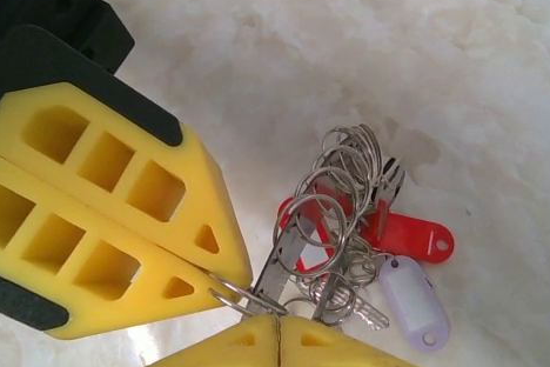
gripper opening for the purple tag	2.2 centimetres.
the purple tag depth (from camera)	22.1 centimetres.
the purple tag long side	4.8 centimetres.
